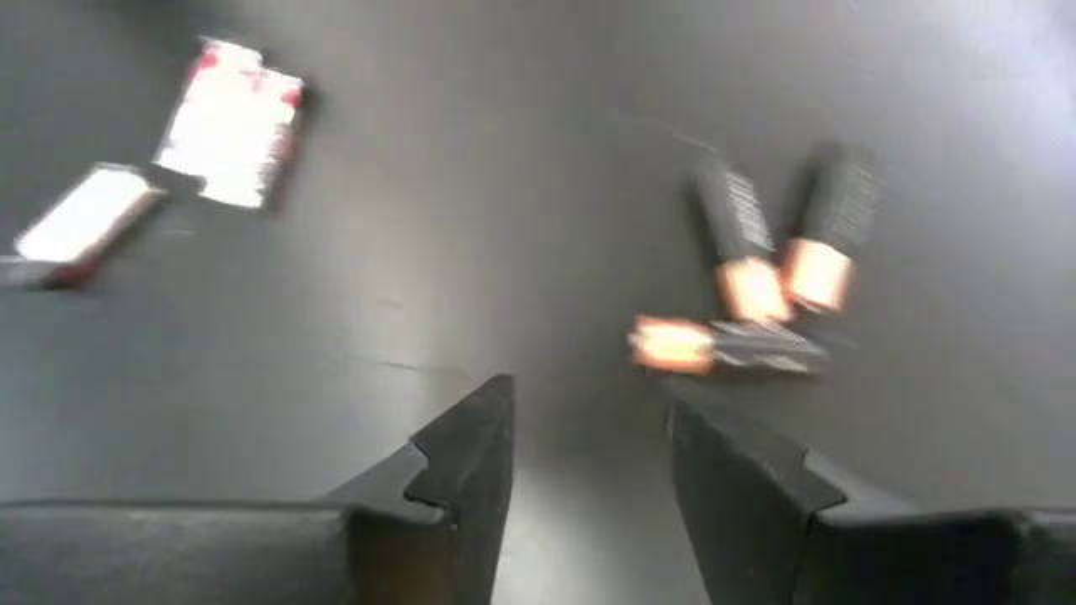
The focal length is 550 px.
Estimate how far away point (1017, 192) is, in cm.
16.6
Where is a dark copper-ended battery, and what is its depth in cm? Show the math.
Pixel: (843, 202)
Edges: (806, 306), (858, 152)
Apparent span = √((858 − 806)² + (306 − 152)²) = 163 px
Real span ≈ 4.9 cm
Depth = focal length × real span / apparent span = 550 × 4.9 / 163 = 16.5 cm
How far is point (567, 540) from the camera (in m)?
0.166
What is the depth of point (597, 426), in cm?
16.8
